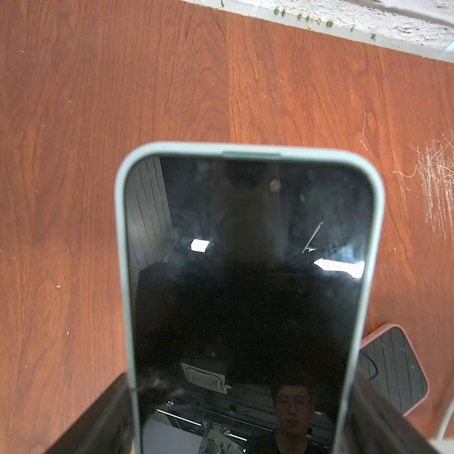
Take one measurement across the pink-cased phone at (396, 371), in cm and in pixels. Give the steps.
Physical size ≈ 8.3 cm
Edges: (370, 334), (419, 404)
Size in the image = √((419 - 370)² + (404 - 334)²) = 85 px
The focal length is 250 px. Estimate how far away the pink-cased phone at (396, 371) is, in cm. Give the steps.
Distance = focal length × physical size / size in the image = 250 × 8.3 / 85 = 24.4 cm
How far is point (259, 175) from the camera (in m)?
0.068
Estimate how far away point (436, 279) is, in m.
0.290
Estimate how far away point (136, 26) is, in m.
0.261
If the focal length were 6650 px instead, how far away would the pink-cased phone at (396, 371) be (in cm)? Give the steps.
Distance = focal length × physical size / size in the image = 6650 × 8.3 / 85 = 649.4 cm
